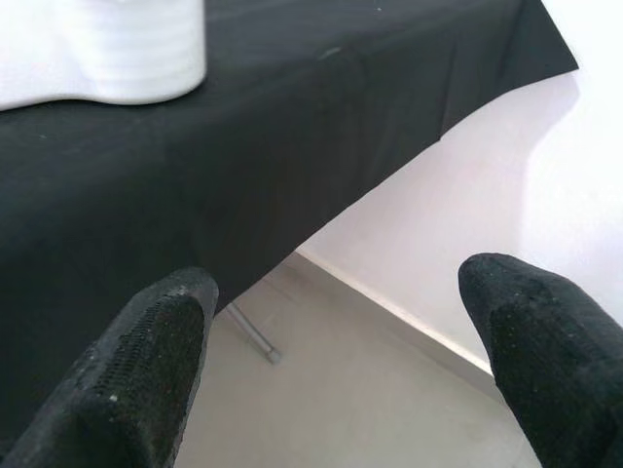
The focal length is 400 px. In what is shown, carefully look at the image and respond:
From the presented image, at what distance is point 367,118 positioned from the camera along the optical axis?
0.884ft

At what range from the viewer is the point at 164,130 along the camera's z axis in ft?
0.559

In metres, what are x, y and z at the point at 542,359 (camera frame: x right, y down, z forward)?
(0.038, 0.021, 0.067)

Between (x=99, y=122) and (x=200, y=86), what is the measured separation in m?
0.050

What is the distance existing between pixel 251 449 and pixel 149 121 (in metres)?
0.791

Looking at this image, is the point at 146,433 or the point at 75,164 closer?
the point at 146,433

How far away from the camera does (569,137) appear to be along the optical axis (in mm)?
523

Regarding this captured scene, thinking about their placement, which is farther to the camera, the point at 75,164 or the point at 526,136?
the point at 526,136

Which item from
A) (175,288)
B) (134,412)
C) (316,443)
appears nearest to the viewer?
(134,412)

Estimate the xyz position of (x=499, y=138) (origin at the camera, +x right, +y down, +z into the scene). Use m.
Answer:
(0.268, -0.143, 0.580)

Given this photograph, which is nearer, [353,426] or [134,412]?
[134,412]

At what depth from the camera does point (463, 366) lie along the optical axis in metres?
0.919

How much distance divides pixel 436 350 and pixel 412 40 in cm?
81.3

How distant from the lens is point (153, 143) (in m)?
0.165

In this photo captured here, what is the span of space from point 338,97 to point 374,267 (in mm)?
705

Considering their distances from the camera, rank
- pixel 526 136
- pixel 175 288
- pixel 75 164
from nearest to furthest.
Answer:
pixel 175 288 < pixel 75 164 < pixel 526 136

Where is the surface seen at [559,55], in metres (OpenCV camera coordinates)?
(0.270, -0.203, 0.440)

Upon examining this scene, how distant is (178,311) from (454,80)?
35.0cm

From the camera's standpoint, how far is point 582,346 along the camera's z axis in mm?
62

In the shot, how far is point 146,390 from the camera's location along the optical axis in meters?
0.062

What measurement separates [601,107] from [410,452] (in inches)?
28.53

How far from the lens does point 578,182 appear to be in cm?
54.5

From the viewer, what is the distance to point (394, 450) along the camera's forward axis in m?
0.835
